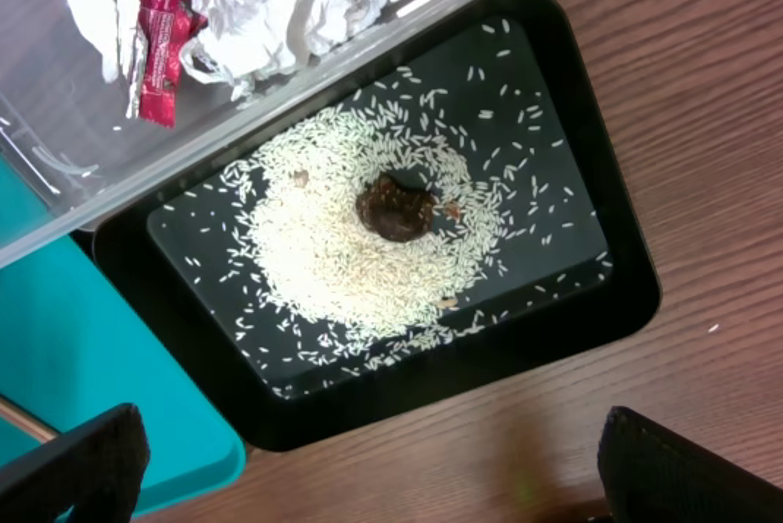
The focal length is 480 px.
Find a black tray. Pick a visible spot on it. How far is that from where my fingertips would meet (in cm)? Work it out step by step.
Where the fingertips would meet: pixel (369, 432), depth ≈ 9.5 cm
Black tray: pixel (584, 320), depth ≈ 27.9 cm
Ahead = object depth − fingertip depth = 27.9 − 9.5 = 18.4 cm
Right of the fingertips ≈ 12.7 cm
Down from the fingertips ≈ 0.2 cm
Distance = √(ahead² + right² + down²) = √(18.4² + 12.7² + 0.2²) = 22.4 cm
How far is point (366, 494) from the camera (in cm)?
39.4
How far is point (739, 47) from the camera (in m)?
0.226
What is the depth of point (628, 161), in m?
0.255
